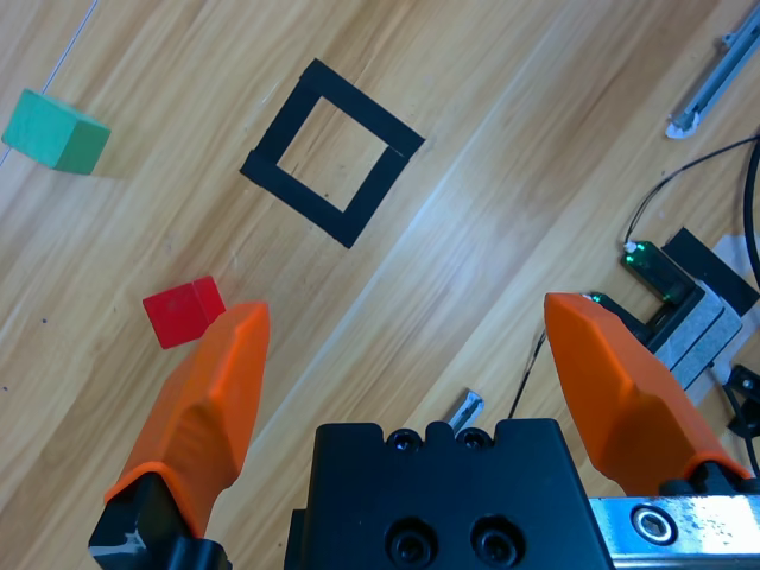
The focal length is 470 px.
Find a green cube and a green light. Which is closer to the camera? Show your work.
Green cube: pixel (54, 133), depth ≈ 31.4 cm
Green light: pixel (665, 279), depth ≈ 35.7 cm
Compare the depths: 31.4 < 35.7
Closer: green cube
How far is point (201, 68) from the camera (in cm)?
34.8
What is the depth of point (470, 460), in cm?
7.4
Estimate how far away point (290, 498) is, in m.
0.39
